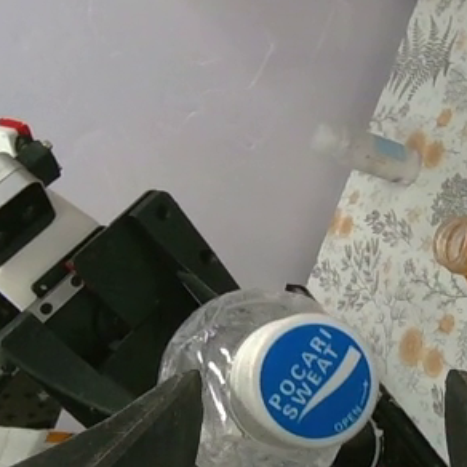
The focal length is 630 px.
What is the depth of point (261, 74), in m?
0.748
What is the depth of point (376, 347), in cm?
68.8
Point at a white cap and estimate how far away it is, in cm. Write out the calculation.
Location: (304, 375)
Endpoints: (235, 400), (373, 365)
Apparent size = √((373 - 235)² + (400 - 365)²) = 142 px
Real size ≈ 3.1 cm
Depth = focal length · real size / apparent size = 630 · 3.1 / 142 = 13.8 cm
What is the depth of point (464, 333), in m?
0.568
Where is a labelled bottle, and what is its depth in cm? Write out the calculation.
Location: (365, 151)
Endpoints: (314, 135), (420, 170)
Apparent size = √((420 - 314)² + (170 - 135)²) = 112 px
Real size ≈ 12.2 cm
Depth = focal length · real size / apparent size = 630 · 12.2 / 112 = 68.6 cm
